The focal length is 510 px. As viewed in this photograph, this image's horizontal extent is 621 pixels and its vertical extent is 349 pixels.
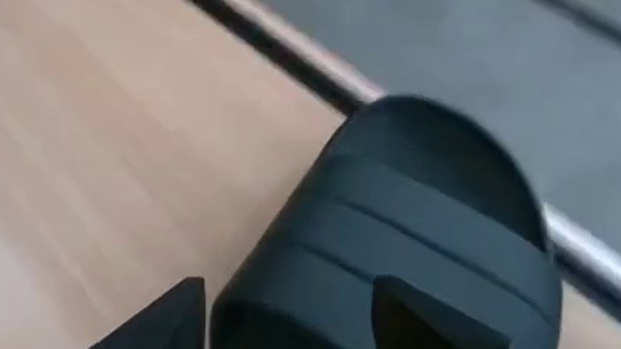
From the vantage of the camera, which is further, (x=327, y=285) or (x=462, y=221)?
(x=462, y=221)

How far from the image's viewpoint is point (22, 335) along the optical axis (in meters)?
0.189

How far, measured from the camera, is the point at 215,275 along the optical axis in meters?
0.206

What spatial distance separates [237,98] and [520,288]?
14.6 cm

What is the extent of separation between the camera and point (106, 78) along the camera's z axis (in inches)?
9.56

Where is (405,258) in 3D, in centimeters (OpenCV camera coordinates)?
(2.6, 2.4, 15.0)

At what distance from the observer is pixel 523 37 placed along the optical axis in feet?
4.053

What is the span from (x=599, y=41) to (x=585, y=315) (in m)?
1.209

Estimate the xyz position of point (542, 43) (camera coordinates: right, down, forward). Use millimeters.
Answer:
(509, -289, 1230)

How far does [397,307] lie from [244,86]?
0.172 metres

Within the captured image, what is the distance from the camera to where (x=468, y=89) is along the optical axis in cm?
114.7

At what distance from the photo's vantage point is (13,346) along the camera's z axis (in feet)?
0.615

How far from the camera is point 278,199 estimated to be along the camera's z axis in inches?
8.73

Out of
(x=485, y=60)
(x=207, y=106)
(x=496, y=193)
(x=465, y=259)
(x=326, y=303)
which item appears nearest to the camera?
(x=326, y=303)

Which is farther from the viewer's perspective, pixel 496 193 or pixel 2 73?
pixel 2 73

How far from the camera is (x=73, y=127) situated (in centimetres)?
23.1

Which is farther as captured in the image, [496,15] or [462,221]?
[496,15]

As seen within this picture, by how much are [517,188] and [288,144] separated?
0.311 ft

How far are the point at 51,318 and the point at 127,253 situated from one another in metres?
0.040

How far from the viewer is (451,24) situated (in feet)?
4.049

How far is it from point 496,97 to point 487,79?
0.159ft

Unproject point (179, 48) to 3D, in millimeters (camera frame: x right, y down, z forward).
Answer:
(-65, -62, 252)

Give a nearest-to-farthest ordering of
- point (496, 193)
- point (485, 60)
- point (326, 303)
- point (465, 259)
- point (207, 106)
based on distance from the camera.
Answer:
point (326, 303) → point (465, 259) → point (496, 193) → point (207, 106) → point (485, 60)
